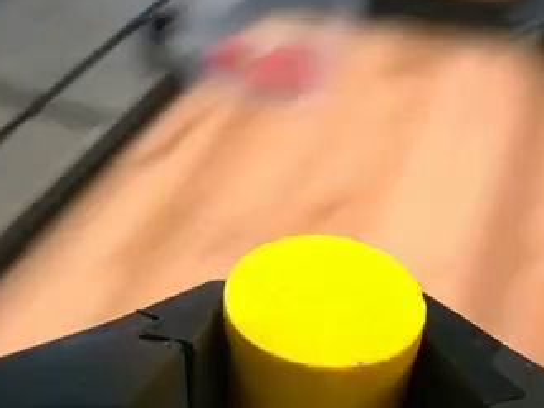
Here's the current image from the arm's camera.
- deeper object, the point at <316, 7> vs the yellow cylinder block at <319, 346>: the point at <316, 7>
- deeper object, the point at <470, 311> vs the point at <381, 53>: the point at <381, 53>
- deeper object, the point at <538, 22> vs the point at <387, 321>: the point at <538, 22>
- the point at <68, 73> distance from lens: 221 cm
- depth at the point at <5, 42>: 248 cm
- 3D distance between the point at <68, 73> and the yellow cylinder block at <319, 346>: 237 cm
